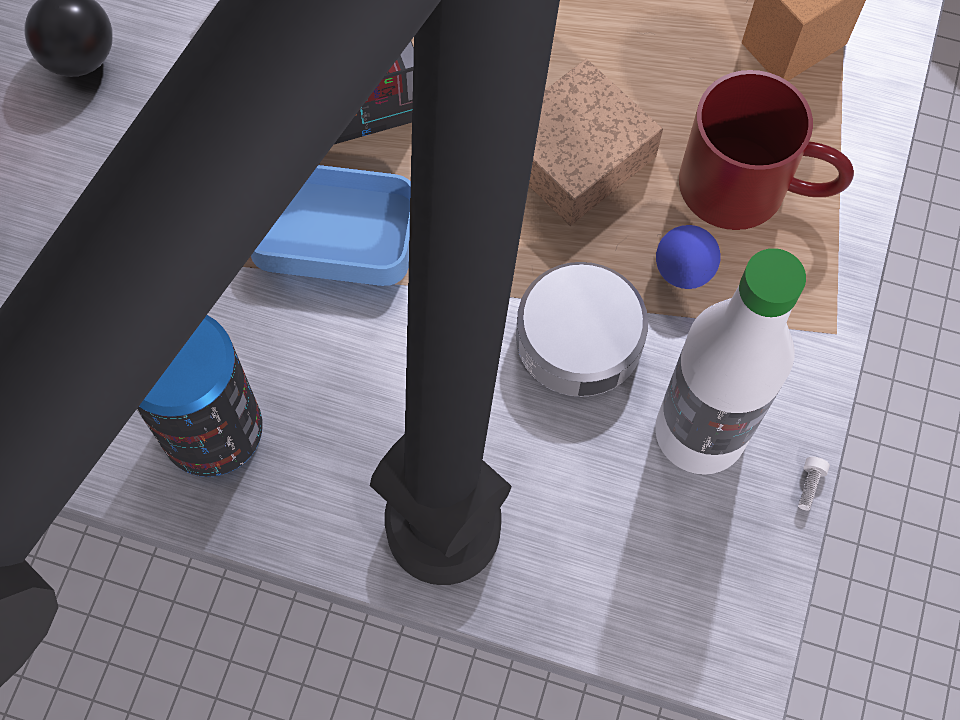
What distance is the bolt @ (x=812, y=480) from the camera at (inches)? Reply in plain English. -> 33.6 in or so.
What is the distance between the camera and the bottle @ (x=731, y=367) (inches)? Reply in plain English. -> I'd say 28.5 in.
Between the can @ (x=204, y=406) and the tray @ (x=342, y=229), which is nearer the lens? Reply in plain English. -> The nearer one is the can.
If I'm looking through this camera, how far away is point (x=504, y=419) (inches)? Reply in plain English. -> 34.6 in.
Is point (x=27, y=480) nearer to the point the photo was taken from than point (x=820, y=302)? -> yes
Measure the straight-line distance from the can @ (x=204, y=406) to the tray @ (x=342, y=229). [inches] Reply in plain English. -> Looks like 8.5 in.
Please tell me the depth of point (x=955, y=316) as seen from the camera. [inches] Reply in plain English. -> Maybe 67.0 in.
